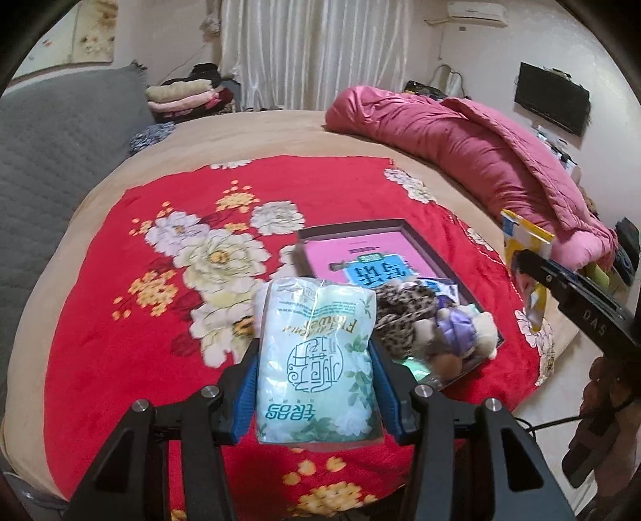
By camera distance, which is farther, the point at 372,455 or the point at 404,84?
the point at 404,84

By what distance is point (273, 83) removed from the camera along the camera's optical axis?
201.3 centimetres

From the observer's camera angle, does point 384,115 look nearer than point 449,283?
No

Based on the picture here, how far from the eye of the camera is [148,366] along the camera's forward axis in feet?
0.801

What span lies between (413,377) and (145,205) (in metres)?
0.650

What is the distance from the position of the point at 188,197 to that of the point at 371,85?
2973 millimetres

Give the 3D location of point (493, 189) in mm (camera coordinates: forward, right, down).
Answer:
(573, 537, -276)

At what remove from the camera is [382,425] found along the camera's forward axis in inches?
3.37

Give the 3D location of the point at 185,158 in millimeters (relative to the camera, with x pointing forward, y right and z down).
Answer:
(711, -476, -434)

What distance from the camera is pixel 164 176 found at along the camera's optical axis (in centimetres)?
56.7

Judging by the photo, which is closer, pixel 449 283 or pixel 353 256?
pixel 449 283

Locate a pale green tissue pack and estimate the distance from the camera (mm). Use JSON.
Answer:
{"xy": [317, 361], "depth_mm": 95}

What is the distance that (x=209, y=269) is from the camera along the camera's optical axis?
14.70 inches

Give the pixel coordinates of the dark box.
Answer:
(441,257)

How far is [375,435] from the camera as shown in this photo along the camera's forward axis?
8.3 cm

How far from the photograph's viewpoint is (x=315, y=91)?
218.0cm

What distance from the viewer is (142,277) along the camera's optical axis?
34.1 centimetres

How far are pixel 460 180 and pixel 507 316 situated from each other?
606 millimetres

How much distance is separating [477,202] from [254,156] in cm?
76.3

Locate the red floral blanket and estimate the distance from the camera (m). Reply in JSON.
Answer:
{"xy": [160, 321], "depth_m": 0.292}
